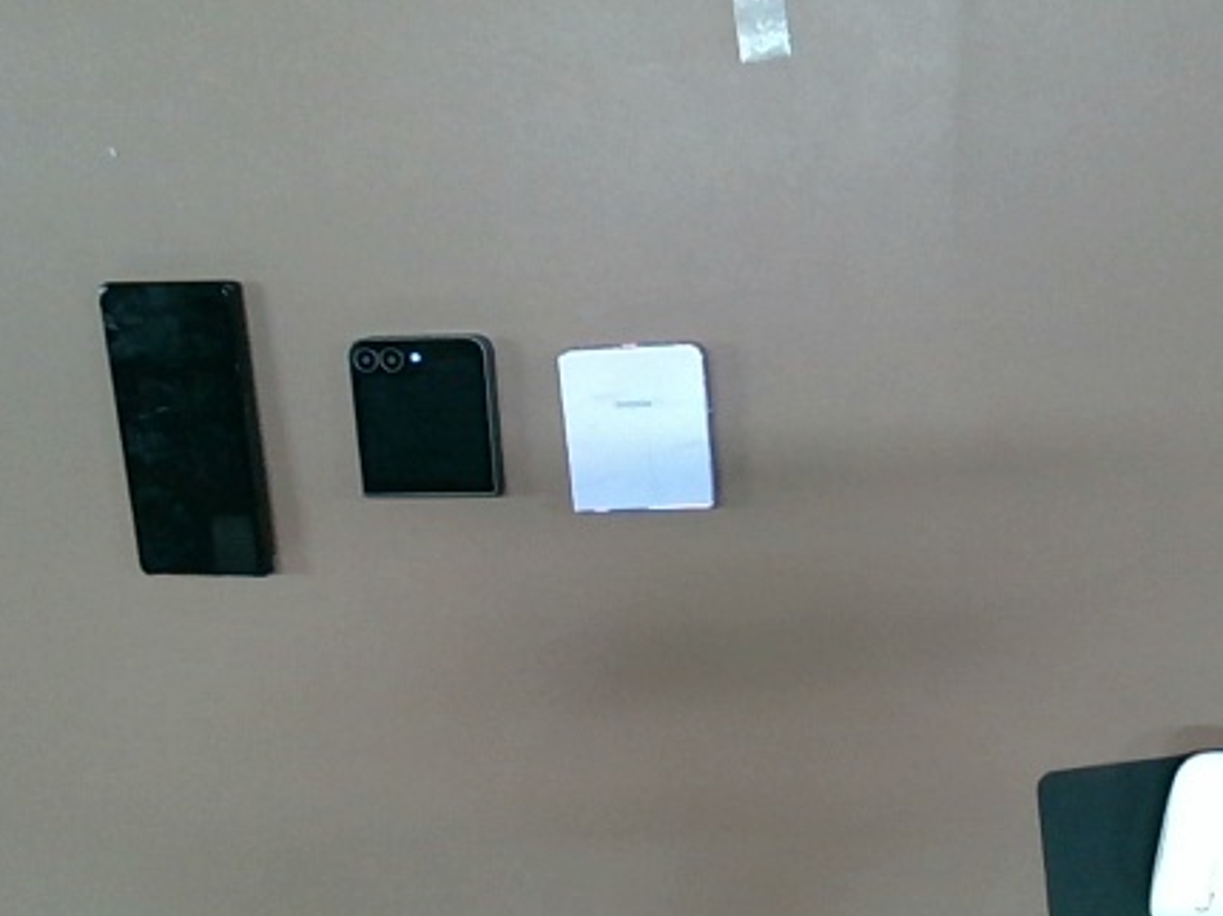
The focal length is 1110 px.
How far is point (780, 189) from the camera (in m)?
0.538
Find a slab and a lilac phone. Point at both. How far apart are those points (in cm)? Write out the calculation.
Slab: at (189, 428), depth ≈ 57.8 cm
Lilac phone: at (635, 428), depth ≈ 56.9 cm
Difference in the image plane ≈ 23.7 cm
Depth difference = 57.8 - 56.9 = 0.9 cm
Total distance = sqrt(difference in the image plane^2 + depth difference^2) = sqrt(23.7^2 + 0.9^2) = 23.7 cm
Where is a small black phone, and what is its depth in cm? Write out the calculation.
Position in the image: (425, 416)
Edges: (426, 337), (426, 496)
Size in pixels = 496 - 337 = 159 px
Physical size ≈ 8.4 cm
Depth = focal length * physical size / size in pixels = 1110 * 8.4 / 159 = 58.6 cm
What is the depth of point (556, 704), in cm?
62.4
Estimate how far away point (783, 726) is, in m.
0.622
